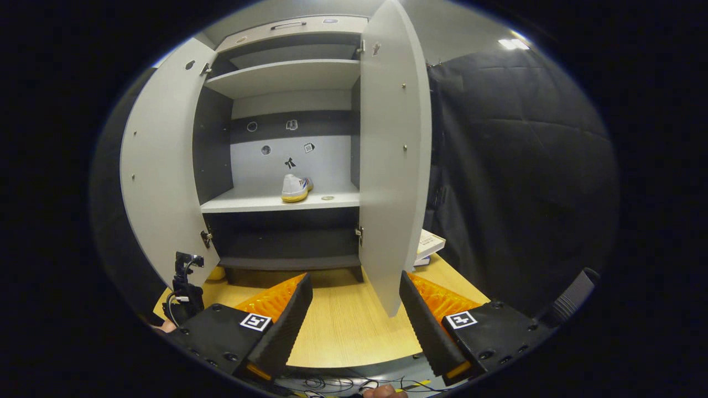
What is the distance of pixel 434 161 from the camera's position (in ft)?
3.184

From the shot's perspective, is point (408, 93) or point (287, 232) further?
point (287, 232)

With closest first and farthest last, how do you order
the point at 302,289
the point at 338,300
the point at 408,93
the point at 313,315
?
1. the point at 302,289
2. the point at 408,93
3. the point at 313,315
4. the point at 338,300

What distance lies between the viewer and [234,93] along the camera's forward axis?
0.417 meters

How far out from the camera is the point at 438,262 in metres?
0.659

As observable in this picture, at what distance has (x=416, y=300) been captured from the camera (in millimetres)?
97

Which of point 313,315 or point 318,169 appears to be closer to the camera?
point 313,315

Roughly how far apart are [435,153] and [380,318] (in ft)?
3.259

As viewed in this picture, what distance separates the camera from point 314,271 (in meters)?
0.578

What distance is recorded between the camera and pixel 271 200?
43.3 centimetres

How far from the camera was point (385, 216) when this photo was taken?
0.921 ft

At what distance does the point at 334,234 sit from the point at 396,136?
516mm

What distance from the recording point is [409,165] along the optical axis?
194 millimetres

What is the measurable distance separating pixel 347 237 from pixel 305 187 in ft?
1.011

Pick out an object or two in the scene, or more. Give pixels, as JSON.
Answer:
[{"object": "shoe cabinet", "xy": [287, 55]}]

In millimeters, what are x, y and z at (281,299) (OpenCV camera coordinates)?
(-49, 74, 95)

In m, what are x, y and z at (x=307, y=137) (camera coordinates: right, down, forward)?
(-0.186, -0.292, 0.639)

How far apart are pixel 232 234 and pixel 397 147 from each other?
656 millimetres
